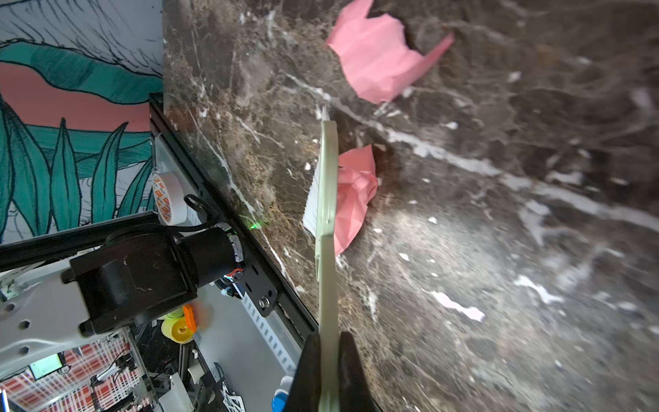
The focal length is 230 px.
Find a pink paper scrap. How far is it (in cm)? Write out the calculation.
Location: (381, 66)
Endpoints: (330, 34), (425, 73)
Apparent size = sqrt((425 - 330)**2 + (73 - 34)**2) = 103 px
Real size ~ 6.7 cm
Distance from the camera = focal length * real size / apparent size = 230 * 6.7 / 103 = 15.0 cm
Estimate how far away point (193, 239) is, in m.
0.276
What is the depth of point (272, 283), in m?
0.279
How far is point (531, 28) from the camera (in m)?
0.103
